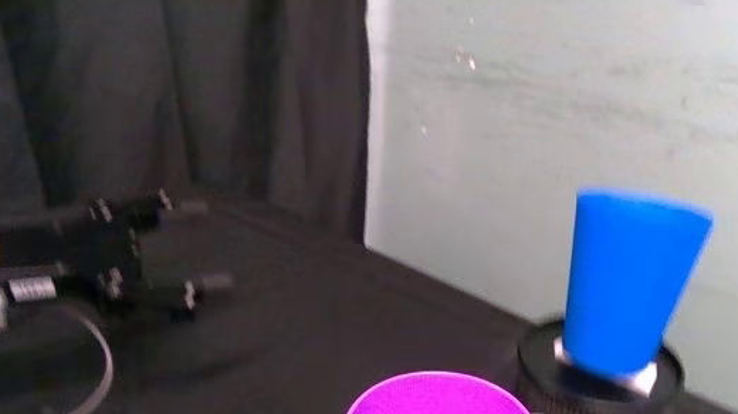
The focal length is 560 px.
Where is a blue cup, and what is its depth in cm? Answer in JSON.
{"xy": [637, 244], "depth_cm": 24.4}
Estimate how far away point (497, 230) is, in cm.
87.5
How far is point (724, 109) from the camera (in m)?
0.613
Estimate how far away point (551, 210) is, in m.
0.798
